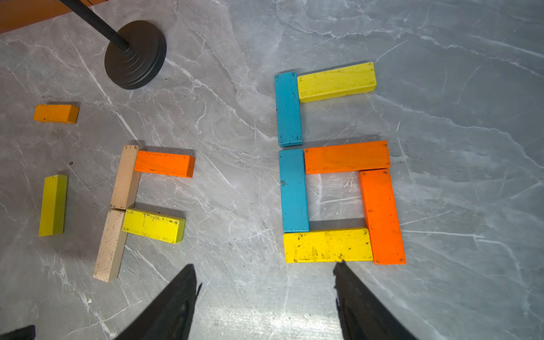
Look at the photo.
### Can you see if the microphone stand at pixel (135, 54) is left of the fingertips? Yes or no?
Yes.

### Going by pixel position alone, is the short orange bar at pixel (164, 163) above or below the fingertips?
Above.

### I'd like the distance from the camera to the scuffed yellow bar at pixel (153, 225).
26.0 centimetres.

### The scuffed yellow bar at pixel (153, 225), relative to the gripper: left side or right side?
Left.

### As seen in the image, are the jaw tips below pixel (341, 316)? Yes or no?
No.

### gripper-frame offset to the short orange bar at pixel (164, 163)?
Left 14.8 centimetres, down 3.1 centimetres, forward 18.2 centimetres.

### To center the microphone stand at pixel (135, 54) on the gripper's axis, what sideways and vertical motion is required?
Left 21.8 centimetres, up 10.1 centimetres.

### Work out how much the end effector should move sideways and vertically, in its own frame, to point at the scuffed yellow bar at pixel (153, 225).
Left 15.5 centimetres, down 9.6 centimetres.

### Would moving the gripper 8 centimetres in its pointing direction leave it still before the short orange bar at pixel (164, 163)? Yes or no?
Yes.

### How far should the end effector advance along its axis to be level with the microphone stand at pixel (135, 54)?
29.3 centimetres.

